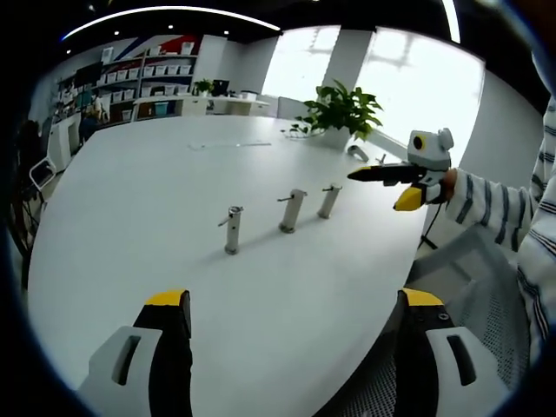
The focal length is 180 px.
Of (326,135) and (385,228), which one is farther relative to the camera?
(326,135)

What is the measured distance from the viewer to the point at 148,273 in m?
0.154

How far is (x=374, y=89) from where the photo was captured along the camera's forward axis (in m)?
1.982

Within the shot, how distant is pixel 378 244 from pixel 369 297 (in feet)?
0.426

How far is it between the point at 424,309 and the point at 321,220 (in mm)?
261

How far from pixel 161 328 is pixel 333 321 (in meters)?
0.174

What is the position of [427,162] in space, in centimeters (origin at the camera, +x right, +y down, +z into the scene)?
(22.3, -8.2, 23.0)

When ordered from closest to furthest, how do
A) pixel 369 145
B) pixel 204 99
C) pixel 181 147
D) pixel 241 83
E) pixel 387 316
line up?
pixel 387 316
pixel 181 147
pixel 369 145
pixel 204 99
pixel 241 83

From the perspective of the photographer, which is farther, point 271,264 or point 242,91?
point 242,91

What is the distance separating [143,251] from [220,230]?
4.46 inches

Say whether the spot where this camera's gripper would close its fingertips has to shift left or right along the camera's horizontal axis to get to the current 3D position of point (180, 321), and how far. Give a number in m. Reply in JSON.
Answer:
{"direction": "left", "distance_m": 0.056}

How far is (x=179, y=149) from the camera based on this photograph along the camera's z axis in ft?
1.398

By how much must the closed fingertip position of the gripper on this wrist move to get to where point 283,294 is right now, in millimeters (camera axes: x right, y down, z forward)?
(-11, 33, 77)

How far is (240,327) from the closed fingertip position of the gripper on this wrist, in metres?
0.080

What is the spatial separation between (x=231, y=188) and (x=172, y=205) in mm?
118

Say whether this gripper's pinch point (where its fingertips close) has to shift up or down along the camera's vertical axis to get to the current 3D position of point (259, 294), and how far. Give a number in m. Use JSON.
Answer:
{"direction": "down", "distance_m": 0.031}

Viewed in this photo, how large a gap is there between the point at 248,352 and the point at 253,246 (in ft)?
0.450

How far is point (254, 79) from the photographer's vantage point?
12.146ft

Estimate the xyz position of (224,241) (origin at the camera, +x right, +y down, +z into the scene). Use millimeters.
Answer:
(-87, 39, 230)

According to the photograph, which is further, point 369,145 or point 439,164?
point 369,145

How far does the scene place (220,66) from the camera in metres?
3.712

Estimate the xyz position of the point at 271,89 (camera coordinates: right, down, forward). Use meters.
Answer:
(-0.422, -2.730, 3.434)

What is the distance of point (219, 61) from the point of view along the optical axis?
3578 millimetres

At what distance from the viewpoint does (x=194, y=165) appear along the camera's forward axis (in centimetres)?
37.4

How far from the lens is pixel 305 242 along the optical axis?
0.885ft

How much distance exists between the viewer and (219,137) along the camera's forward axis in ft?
1.900

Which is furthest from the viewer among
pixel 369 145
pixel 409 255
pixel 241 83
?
pixel 241 83
